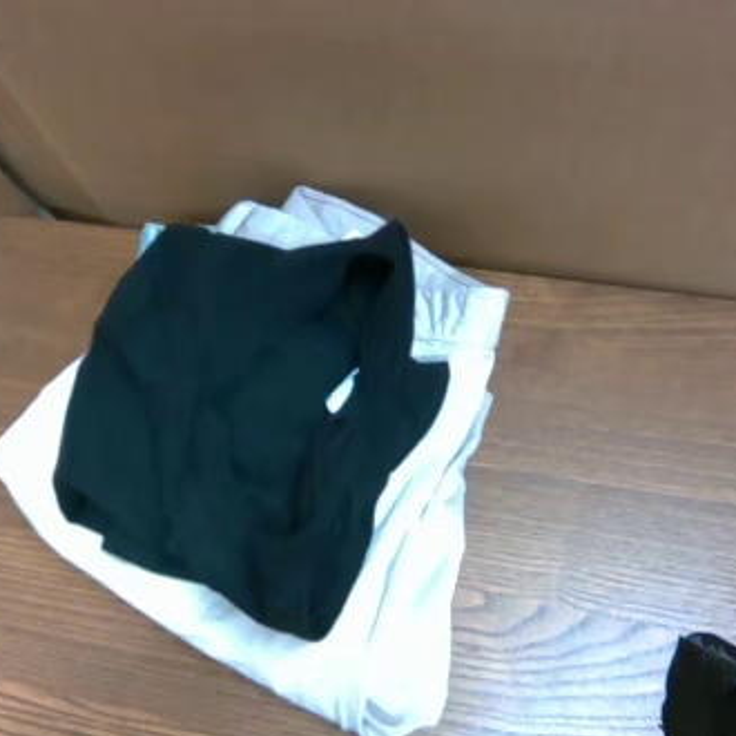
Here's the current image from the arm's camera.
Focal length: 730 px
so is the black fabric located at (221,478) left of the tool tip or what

Yes.

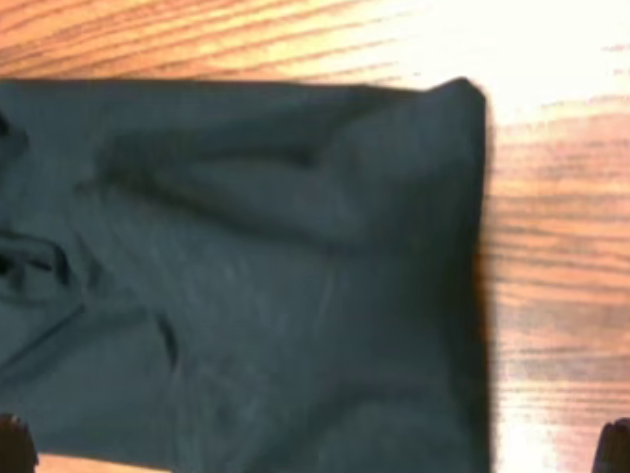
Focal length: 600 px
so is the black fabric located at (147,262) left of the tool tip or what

Yes.

